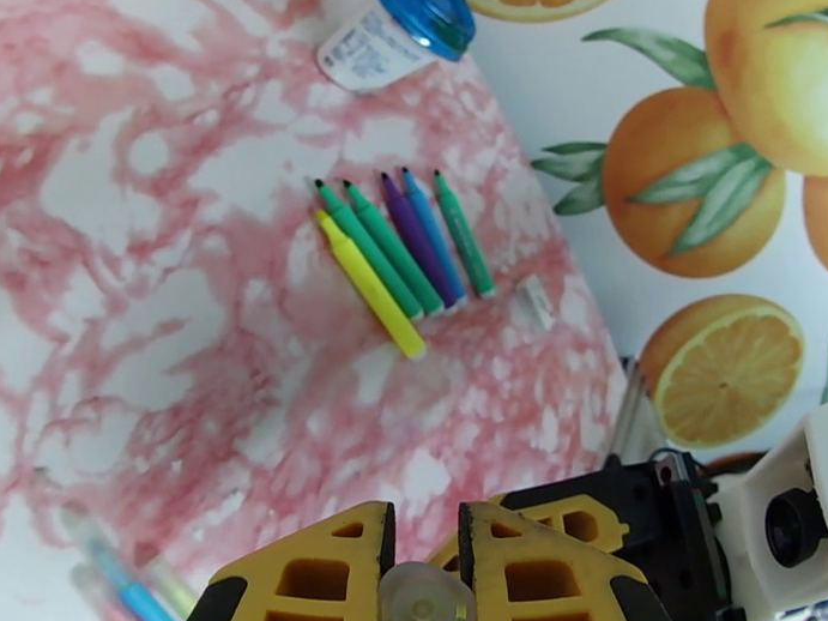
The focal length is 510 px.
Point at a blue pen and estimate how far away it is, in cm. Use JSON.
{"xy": [419, 204], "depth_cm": 41.2}
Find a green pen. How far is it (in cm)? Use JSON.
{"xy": [340, 211], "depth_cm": 34.0}
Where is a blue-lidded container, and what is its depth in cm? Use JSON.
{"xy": [416, 22], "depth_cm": 32.6}
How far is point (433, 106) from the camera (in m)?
0.504
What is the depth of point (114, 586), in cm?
16.1
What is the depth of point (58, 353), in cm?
18.4
